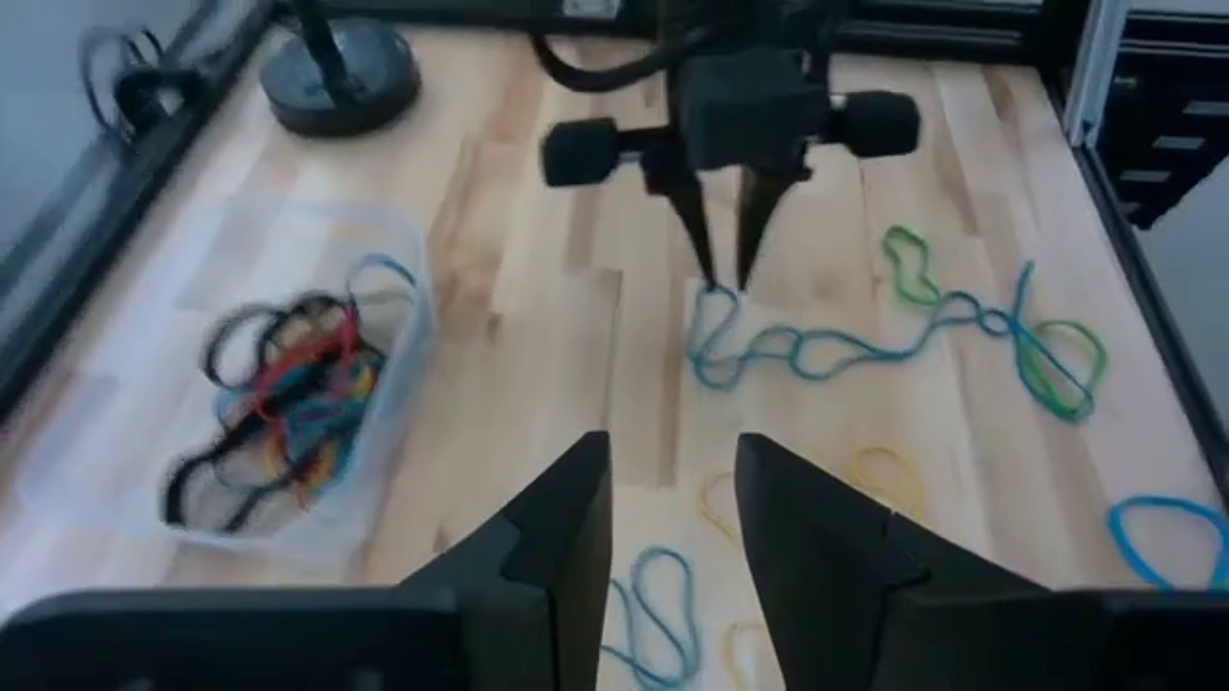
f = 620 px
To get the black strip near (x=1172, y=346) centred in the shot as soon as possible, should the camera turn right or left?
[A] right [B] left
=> A
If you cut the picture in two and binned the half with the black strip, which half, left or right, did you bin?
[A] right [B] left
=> A
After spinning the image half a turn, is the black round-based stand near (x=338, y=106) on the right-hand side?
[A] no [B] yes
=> B
